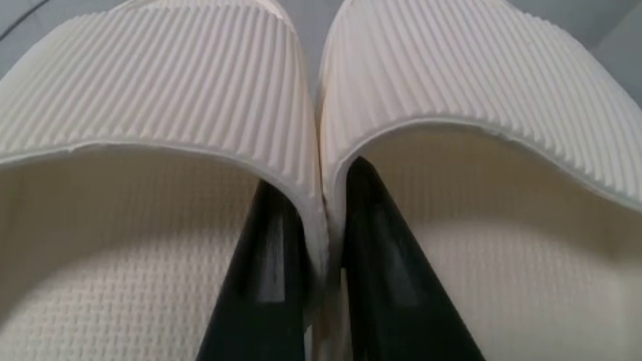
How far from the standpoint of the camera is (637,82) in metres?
0.302

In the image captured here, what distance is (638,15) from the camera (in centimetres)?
28.7

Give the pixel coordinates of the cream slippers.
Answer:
[194,68]

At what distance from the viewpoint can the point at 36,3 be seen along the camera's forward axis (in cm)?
86.3

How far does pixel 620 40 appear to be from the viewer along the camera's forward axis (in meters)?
0.302

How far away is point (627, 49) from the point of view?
11.79 inches
